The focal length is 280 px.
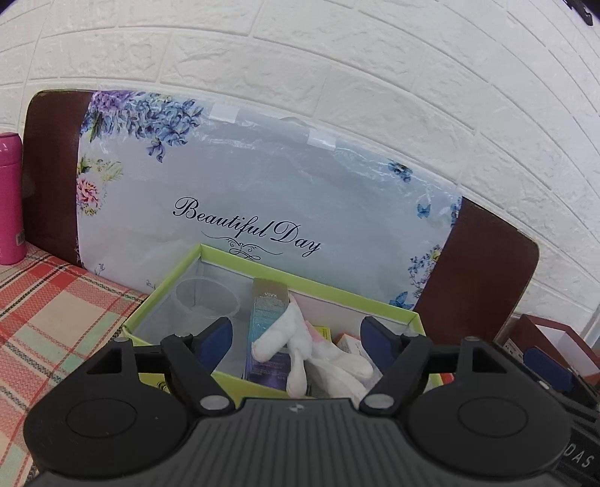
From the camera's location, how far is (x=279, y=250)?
0.319m

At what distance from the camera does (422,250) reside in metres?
0.320

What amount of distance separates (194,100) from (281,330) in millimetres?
252

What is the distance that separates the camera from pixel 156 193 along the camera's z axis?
0.289 m

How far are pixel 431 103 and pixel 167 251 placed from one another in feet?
1.214

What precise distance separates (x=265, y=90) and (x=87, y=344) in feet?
1.114

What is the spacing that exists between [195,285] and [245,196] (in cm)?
12.1

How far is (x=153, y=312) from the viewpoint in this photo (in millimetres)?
212

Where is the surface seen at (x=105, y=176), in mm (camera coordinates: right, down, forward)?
(-235, -94, 275)

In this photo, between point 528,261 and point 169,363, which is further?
point 528,261

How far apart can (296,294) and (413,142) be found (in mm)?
228

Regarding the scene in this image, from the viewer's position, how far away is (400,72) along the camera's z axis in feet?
0.840

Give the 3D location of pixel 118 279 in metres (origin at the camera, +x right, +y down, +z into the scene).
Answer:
(-0.255, 0.037, 0.341)

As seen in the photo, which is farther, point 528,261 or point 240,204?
point 528,261

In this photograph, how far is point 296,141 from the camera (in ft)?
0.889

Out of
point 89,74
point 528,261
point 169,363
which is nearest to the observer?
point 169,363

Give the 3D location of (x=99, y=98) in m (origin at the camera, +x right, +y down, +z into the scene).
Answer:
(-0.244, -0.192, 0.242)

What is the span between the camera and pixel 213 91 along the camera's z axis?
26.7 centimetres

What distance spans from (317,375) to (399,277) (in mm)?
189

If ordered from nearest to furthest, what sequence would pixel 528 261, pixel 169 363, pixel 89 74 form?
pixel 169 363, pixel 89 74, pixel 528 261

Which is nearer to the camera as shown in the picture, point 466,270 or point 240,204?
point 240,204

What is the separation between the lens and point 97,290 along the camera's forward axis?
0.302m

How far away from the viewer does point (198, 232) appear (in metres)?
0.311
